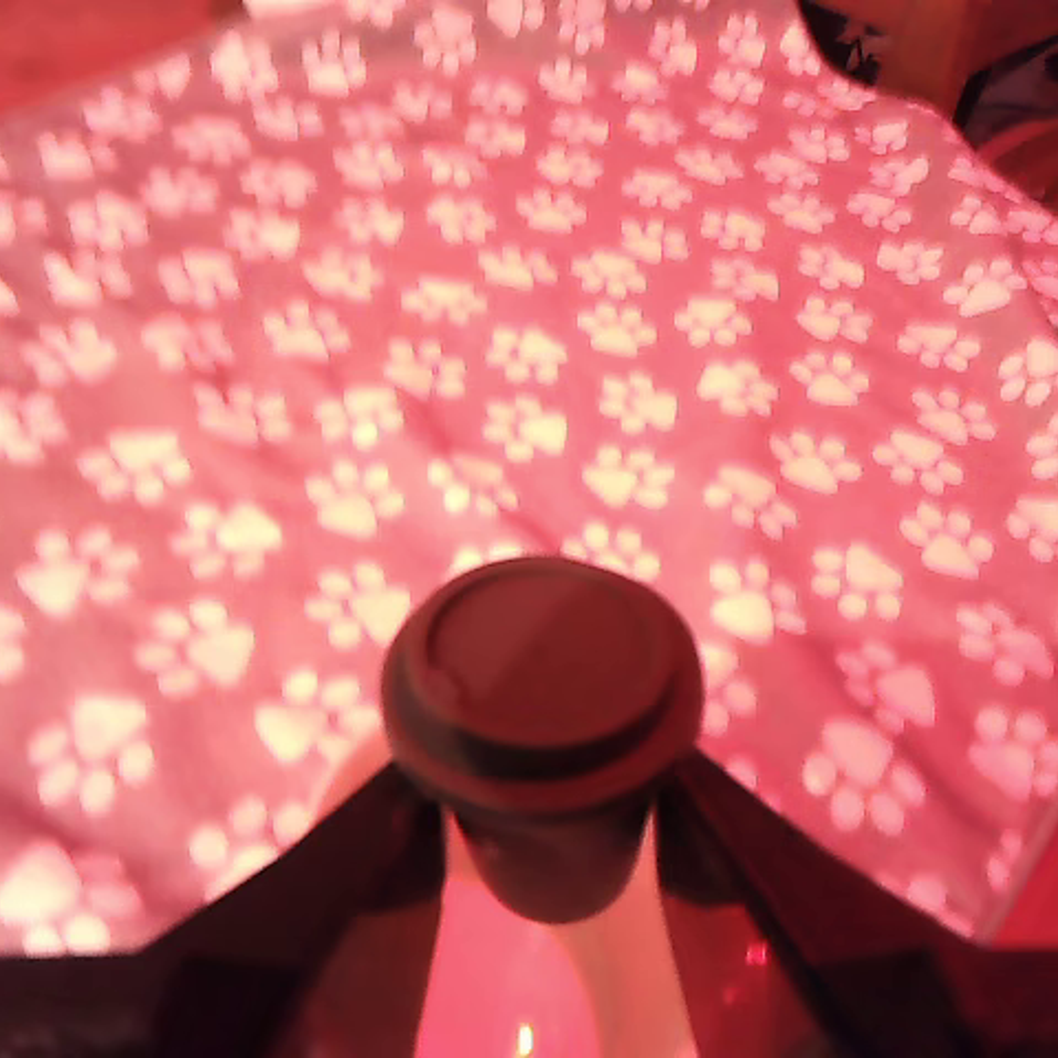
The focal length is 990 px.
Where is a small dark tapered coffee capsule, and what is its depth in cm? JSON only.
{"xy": [538, 684], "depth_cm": 9.9}
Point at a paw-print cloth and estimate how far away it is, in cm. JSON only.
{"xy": [338, 309], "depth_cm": 40.0}
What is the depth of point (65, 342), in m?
0.366
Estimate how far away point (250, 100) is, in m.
0.495
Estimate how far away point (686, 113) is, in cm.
54.7
